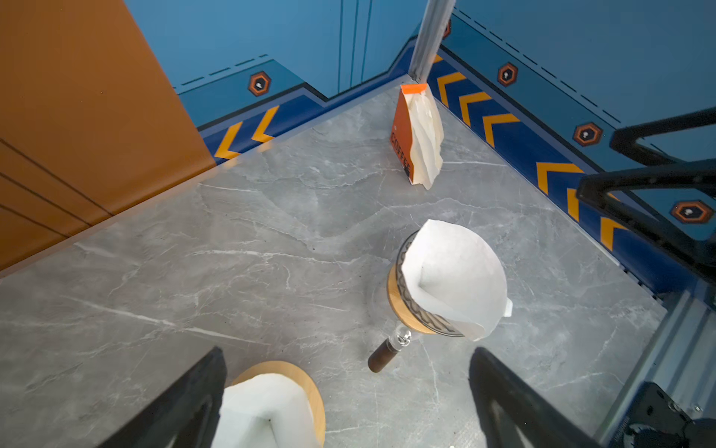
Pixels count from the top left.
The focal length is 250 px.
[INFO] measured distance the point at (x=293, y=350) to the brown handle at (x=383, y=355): 145 millimetres
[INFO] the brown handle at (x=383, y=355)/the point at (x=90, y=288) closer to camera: The brown handle at (x=383, y=355)
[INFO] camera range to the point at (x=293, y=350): 385 millimetres
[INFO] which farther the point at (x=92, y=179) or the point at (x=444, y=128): The point at (x=444, y=128)
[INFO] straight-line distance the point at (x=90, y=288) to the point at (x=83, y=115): 246 millimetres
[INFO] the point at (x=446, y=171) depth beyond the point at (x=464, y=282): 272 millimetres
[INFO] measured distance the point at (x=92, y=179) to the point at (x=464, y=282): 577 millimetres
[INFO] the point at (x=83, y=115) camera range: 344 millimetres
